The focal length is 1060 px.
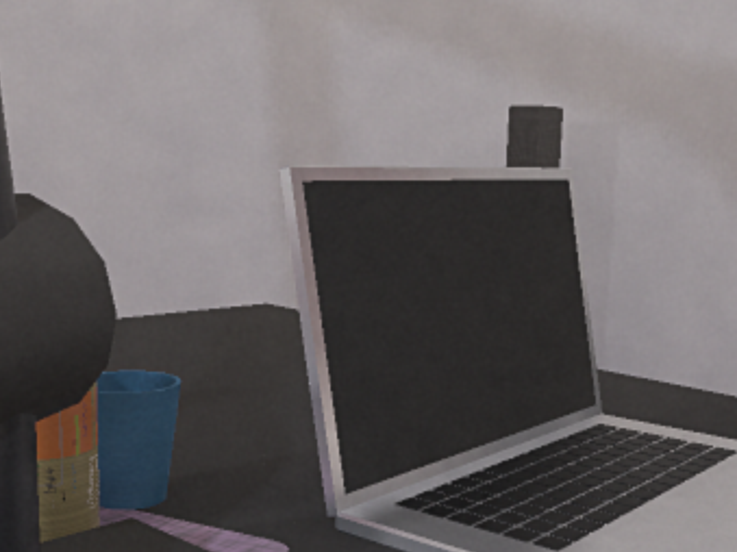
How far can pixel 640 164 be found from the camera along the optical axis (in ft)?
9.465

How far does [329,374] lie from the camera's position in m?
0.620

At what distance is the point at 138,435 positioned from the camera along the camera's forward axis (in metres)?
0.633

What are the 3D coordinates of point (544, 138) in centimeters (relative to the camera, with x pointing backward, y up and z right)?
(-244.6, 31.4, 40.2)

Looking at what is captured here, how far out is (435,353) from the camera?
2.300ft

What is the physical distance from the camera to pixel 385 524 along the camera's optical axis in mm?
594

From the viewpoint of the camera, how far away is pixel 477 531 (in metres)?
0.587

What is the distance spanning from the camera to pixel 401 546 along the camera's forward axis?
0.583 m

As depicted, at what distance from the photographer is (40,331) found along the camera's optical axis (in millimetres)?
302

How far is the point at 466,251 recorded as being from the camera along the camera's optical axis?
0.741 metres

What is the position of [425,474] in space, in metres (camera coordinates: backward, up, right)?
(-0.679, -0.128, 0.037)
